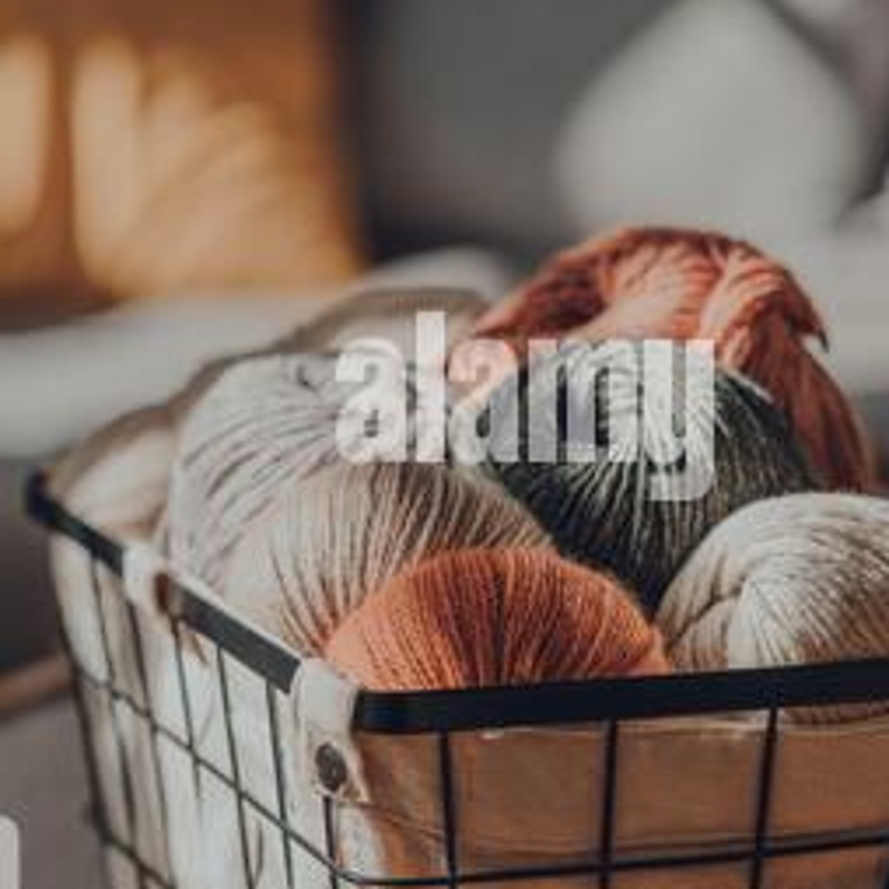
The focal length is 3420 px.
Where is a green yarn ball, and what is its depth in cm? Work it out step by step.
Position in the image: (628, 481)
Edges: (477, 439), (813, 477)
Span in the image = √((813 − 477)² + (477 − 439)²) = 338 px
True span ≈ 9.4 cm
Distance from the camera = focal length × true span / span in the image = 3420 × 9.4 / 338 = 95.1 cm
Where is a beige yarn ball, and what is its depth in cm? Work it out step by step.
Position in the image: (362, 540)
Edges: (222, 593), (502, 491)
Span in the image = √((502 − 222)² + (593 − 491)²) = 298 px
True span ≈ 8.1 cm
Distance from the camera = focal length × true span / span in the image = 3420 × 8.1 / 298 = 93.0 cm
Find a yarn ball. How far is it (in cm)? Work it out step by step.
Position in the image: (687, 309)
Edges: (537, 274), (859, 418)
Span in the image = √((859 − 537)² + (418 − 274)²) = 353 px
True span ≈ 10.5 cm
Distance from the camera = focal length × true span / span in the image = 3420 × 10.5 / 353 = 101.7 cm
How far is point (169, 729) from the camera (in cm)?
101.4
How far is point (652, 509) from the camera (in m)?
0.940
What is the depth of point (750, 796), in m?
0.899
